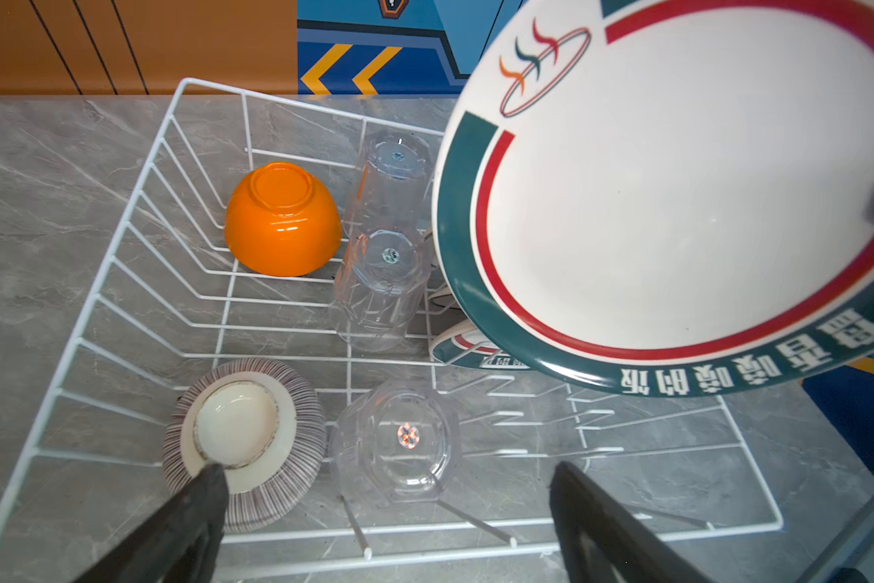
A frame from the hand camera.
Of the orange bowl seen at (282, 218) and the teal-rimmed plate seen at (656, 187), which one is farther from the gripper's fingertips?
the orange bowl
Left or right in the image: which way should the dish rack seen at (176, 313) be moved to line up with the gripper?
right
compared to the small striped bowl seen at (256, 507), is the teal-rimmed plate seen at (656, 187) farther from or closer to the camera?
closer
Which horizontal direction does the small striped bowl seen at (256, 507) take toward the teal-rimmed plate seen at (656, 187) in this image, right or left?
right
Using the dish rack seen at (176, 313) as the origin, is the teal-rimmed plate seen at (656, 187) up or down along the image's vertical axis?
up
Would going 0.1 m forward leave the gripper's fingertips short of the dish rack seen at (176, 313)?
yes
